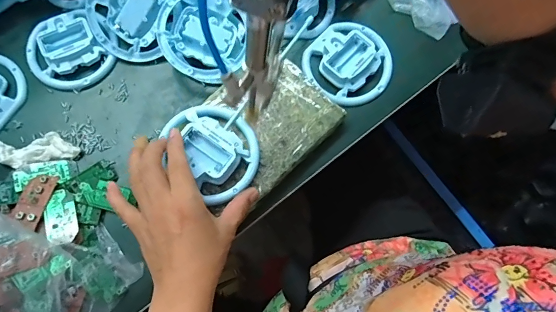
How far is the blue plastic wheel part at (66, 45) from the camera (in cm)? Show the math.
Edge pixels: (44, 20), (89, 87)
Real size ≈ 9.4 cm
Size in pixels = √((89 - 44)² + (87 - 20)²) = 81 px
Focal length ≈ 370 px
Distance from the camera = focal length · real size / size in pixels = 370 · 9.4 / 81 = 42.9 cm
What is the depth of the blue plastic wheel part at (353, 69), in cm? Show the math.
Edge pixels: (319, 35), (380, 95)
Real size ≈ 10.0 cm
Size in pixels = √((380 - 319)² + (95 - 35)²) = 86 px
Distance from the camera = focal length · real size / size in pixels = 370 · 10.0 / 86 = 43.0 cm
